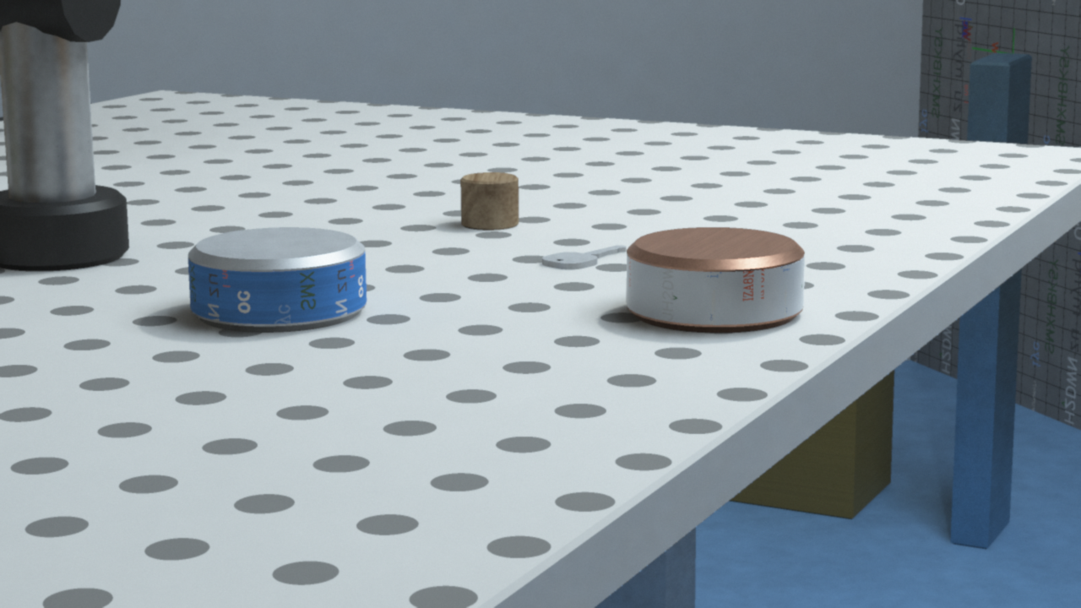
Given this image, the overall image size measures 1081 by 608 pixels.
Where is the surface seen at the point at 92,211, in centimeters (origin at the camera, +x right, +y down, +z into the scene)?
(-24.0, -4.9, 108.0)

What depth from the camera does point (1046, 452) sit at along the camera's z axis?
365.3 centimetres

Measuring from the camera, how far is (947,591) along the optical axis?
299.8cm

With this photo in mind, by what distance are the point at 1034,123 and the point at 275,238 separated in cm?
304.0

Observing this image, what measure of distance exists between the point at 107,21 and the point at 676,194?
15.20 inches

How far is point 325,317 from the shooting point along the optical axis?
950mm

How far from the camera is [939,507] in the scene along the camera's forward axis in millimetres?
3362

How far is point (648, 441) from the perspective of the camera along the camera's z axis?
2.544 ft

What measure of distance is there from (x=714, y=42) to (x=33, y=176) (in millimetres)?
2952

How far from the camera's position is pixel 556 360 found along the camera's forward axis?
89.3 cm

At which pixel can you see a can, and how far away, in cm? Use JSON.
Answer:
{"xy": [277, 279], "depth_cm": 93.7}

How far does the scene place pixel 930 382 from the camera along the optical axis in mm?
4115

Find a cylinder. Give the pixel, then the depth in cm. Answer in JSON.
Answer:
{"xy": [489, 201], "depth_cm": 117.4}

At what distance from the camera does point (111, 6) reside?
1.088 m

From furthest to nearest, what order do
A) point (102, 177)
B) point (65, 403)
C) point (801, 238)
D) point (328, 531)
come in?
point (102, 177)
point (801, 238)
point (65, 403)
point (328, 531)

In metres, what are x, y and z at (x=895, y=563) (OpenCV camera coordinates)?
(0.547, 0.400, 3.112)

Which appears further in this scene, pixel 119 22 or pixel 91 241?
pixel 119 22

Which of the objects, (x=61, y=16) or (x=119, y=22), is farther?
(x=119, y=22)

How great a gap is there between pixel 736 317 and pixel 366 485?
26.3cm
